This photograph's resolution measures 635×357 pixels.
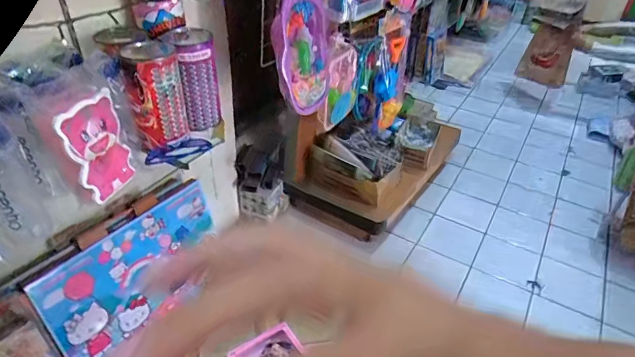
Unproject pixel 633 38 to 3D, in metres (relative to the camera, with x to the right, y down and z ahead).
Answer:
(1.560, -0.694, 2.085)

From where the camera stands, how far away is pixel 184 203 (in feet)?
3.902

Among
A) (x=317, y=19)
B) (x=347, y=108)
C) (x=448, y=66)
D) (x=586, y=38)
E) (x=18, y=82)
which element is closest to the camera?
(x=18, y=82)

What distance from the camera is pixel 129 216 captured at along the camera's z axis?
1.033m

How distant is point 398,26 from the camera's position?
4.400ft

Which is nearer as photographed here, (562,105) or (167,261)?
(167,261)

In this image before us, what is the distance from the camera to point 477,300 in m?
1.409

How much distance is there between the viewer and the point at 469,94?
234.5 centimetres

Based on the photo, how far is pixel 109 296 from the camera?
104.1 cm

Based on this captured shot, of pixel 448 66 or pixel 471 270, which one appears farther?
pixel 448 66

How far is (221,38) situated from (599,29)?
1868 mm

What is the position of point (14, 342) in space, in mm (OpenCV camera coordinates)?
(-573, 311, 799)

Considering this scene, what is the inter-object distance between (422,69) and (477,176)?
603 mm

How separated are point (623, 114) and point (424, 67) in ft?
3.173

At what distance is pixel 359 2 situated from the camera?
114.3 centimetres

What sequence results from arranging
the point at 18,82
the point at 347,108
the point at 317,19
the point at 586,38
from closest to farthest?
the point at 18,82 < the point at 317,19 < the point at 347,108 < the point at 586,38

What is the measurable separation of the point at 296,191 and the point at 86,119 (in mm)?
933

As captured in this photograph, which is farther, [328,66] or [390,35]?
[390,35]

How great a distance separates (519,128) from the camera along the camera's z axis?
6.724ft

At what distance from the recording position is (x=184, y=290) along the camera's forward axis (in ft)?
3.933

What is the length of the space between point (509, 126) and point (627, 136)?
566 mm

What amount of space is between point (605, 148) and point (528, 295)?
106.9 centimetres

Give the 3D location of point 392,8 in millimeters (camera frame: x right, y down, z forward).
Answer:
(215, -486, 1203)
